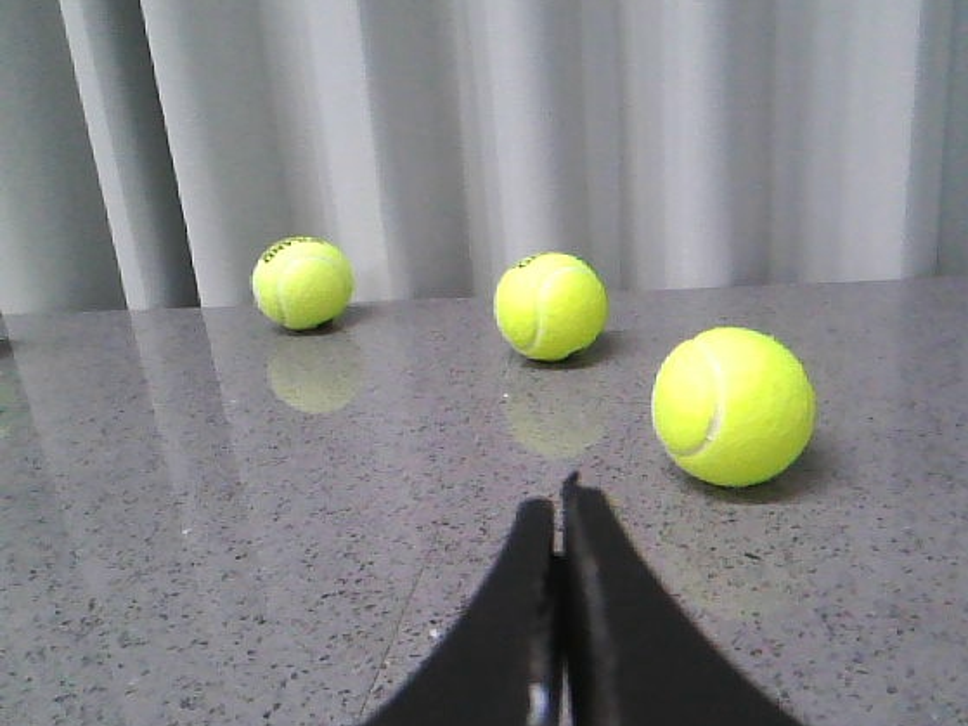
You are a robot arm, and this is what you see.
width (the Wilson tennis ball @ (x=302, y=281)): 7 centimetres
